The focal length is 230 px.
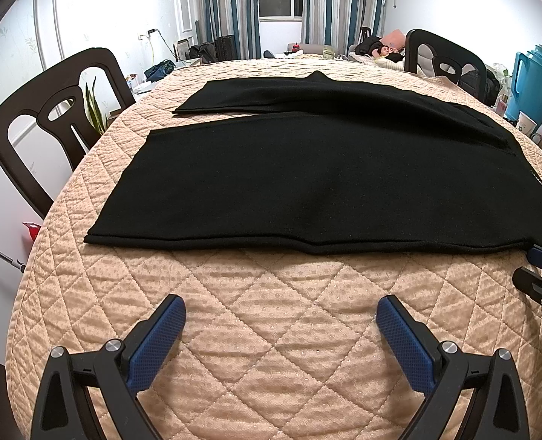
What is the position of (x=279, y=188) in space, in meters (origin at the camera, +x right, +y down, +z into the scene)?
(0.006, -0.022, 0.157)

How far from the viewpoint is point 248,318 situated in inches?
4.16

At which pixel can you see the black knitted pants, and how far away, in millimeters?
(313,180), 161 millimeters

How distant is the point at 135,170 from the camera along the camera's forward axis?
0.619ft

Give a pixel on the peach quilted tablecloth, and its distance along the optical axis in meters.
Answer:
(283, 346), 0.096 meters

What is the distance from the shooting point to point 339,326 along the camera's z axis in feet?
0.329

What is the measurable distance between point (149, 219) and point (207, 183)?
0.165ft

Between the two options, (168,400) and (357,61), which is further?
(357,61)

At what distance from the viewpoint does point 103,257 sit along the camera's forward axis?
0.426ft

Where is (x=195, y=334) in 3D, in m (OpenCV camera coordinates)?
(-0.038, 0.056, 0.100)

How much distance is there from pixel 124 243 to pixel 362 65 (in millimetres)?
643

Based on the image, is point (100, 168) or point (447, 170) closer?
point (447, 170)

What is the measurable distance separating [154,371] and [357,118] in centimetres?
27.4

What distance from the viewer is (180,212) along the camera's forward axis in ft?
0.489

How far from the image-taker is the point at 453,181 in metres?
0.162

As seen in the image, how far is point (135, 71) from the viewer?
1.537 metres

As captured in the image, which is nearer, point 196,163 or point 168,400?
point 168,400

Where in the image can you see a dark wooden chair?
(53, 127)

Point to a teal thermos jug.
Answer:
(533,83)

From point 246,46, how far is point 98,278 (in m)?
4.264

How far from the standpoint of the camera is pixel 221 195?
0.516 ft
